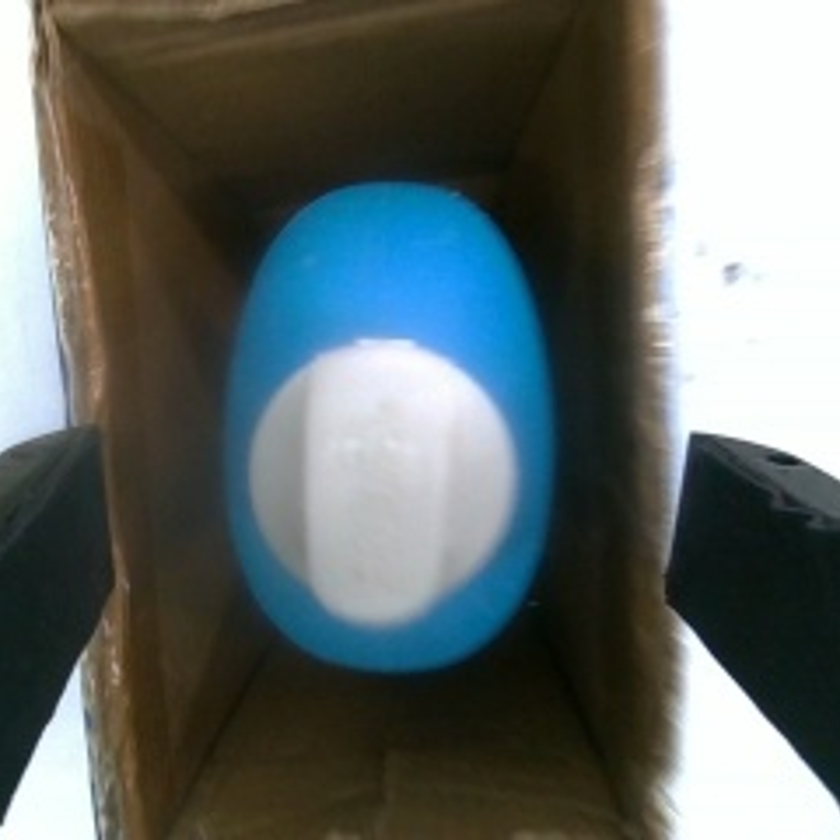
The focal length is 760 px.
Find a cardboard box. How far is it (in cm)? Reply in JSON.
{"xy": [225, 106], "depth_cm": 16.8}
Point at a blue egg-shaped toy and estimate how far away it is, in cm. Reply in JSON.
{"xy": [334, 488], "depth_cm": 10.8}
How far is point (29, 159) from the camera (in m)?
0.307
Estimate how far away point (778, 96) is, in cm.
26.3
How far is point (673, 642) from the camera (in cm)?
10.4
